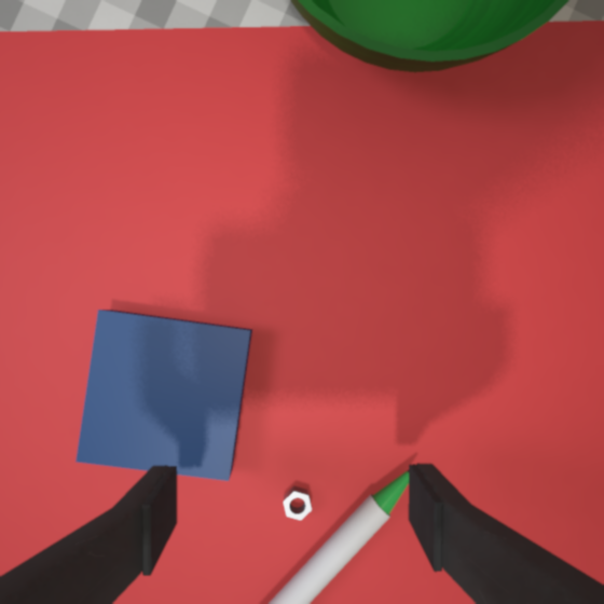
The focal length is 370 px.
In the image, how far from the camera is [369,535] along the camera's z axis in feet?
0.449

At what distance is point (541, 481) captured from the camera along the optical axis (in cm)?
14.9

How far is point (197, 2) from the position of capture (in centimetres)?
14.6

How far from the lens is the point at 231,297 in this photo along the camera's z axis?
145 mm

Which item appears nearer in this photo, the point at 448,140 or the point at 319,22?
the point at 319,22

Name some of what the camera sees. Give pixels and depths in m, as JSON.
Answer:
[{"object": "tile", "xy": [164, 394], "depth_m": 0.135}, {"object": "pen", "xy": [342, 545], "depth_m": 0.137}, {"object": "nut", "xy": [297, 510], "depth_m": 0.143}]

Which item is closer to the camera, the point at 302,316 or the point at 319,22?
the point at 319,22

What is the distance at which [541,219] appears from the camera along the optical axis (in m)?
0.150

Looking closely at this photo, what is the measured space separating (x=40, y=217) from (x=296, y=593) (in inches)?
6.78

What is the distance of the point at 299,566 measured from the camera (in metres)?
0.145

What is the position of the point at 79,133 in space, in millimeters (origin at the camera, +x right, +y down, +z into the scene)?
(-87, -66, 144)

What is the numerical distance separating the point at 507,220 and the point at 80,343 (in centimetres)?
17.6

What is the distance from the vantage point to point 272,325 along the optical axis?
0.478 feet

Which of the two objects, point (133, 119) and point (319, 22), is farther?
point (133, 119)

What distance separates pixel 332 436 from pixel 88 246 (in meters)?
0.121

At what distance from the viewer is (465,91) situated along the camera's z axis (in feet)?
0.488

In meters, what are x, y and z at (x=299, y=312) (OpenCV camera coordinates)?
(-0.001, 0.004, 0.146)

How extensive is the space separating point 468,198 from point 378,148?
0.137 feet
